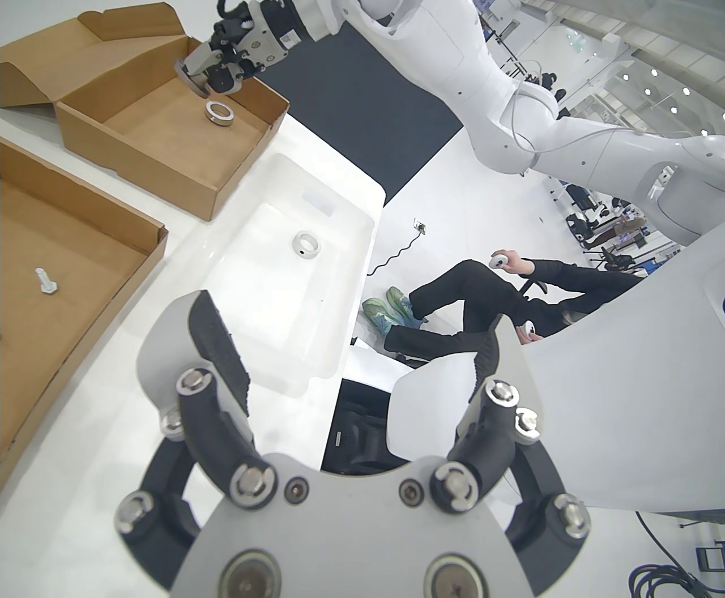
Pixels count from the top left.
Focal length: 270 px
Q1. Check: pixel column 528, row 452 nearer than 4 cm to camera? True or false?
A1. false

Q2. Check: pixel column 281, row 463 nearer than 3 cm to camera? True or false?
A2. false

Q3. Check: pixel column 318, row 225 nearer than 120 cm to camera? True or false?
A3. true

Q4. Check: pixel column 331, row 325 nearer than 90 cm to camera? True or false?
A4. true

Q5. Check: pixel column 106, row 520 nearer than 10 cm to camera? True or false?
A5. false

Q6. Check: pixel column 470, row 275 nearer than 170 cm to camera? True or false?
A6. true

